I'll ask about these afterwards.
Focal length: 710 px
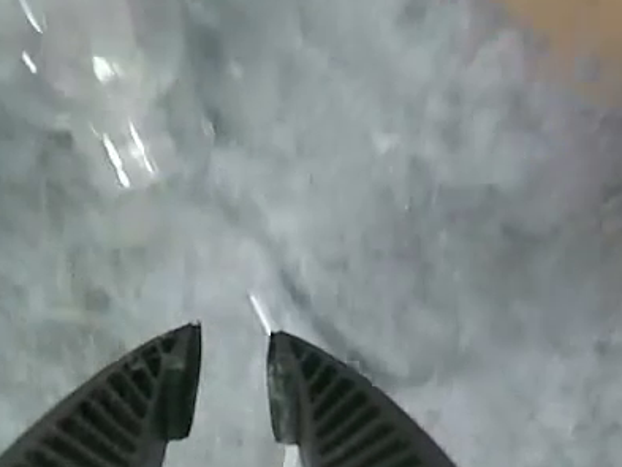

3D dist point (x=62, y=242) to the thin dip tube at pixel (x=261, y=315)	51mm
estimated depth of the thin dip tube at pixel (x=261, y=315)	174mm
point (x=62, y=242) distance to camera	170mm
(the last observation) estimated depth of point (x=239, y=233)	170mm
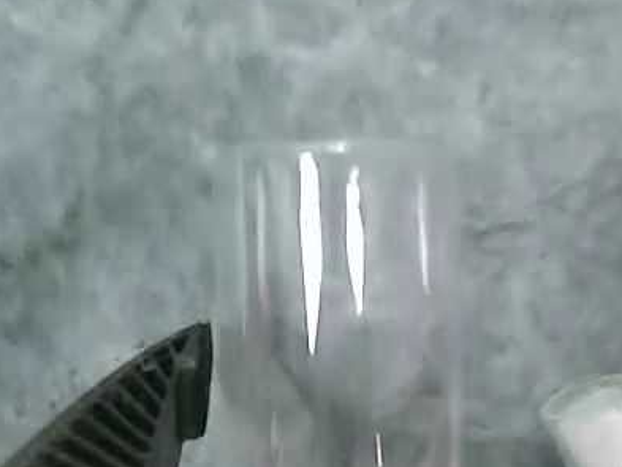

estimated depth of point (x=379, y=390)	144mm
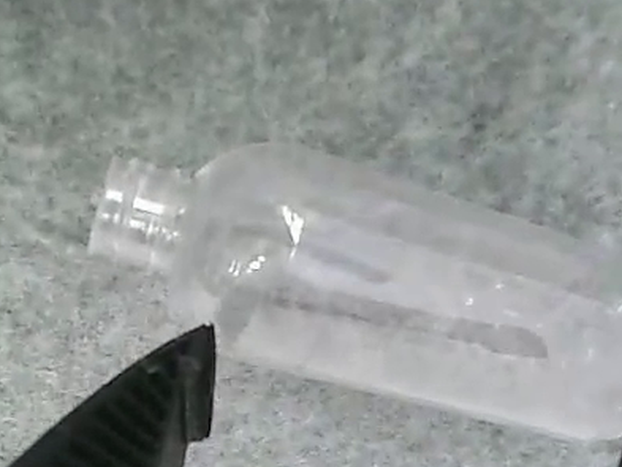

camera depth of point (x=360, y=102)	141mm
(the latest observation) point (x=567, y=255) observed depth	164mm
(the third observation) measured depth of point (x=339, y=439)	200mm
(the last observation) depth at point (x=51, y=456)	92mm
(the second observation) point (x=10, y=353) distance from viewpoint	138mm
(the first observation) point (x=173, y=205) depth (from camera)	169mm
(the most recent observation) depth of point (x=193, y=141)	142mm
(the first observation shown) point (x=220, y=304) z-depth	173mm
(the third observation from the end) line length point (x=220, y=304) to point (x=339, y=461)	79mm
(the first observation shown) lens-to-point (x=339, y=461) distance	100mm
